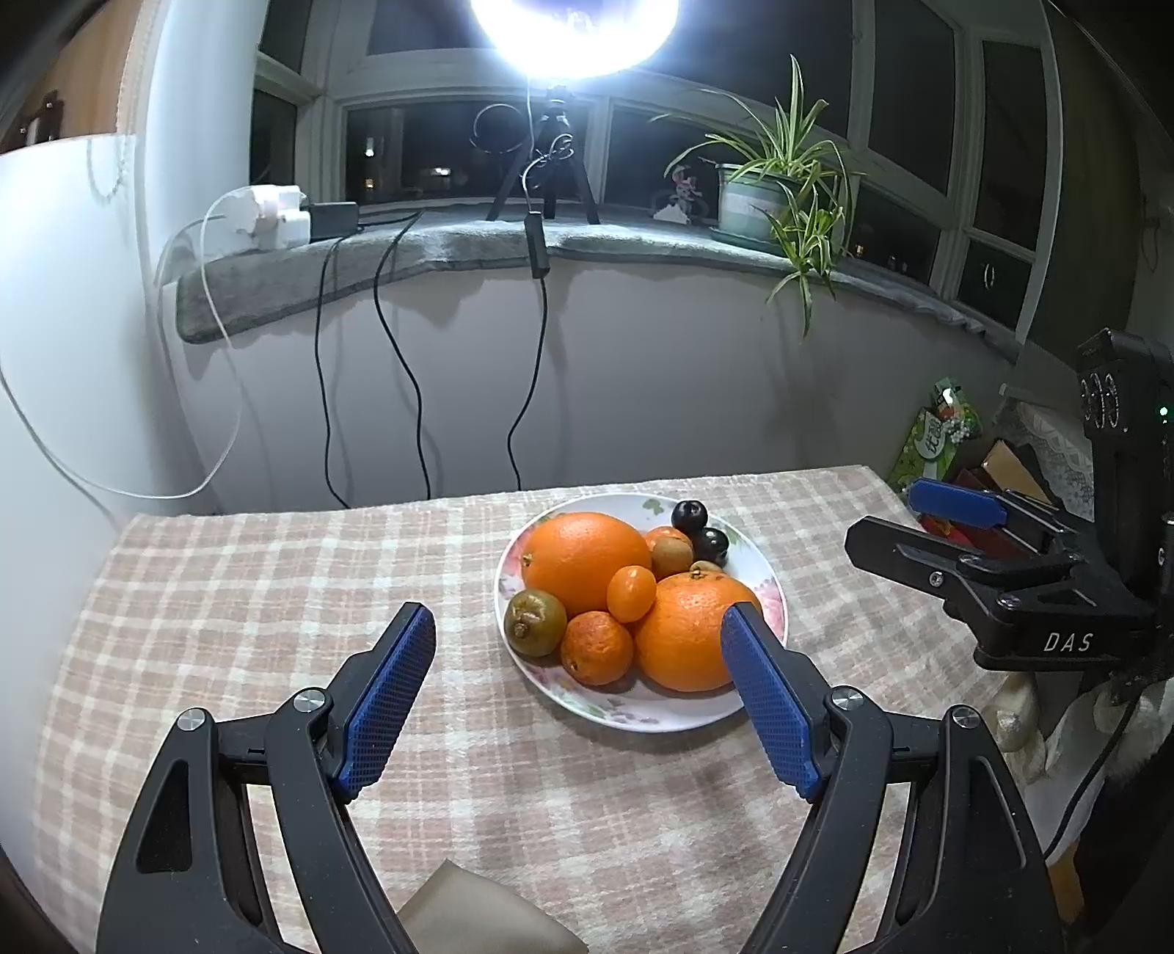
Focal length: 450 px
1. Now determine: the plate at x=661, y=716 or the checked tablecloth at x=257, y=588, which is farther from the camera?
checked tablecloth
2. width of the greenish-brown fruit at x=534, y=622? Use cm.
3.0
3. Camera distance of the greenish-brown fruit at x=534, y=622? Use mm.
208
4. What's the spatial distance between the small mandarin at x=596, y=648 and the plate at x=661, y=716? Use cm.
4.9
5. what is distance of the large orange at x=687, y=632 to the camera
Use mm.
204
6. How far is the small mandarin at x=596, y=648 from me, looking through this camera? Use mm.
207
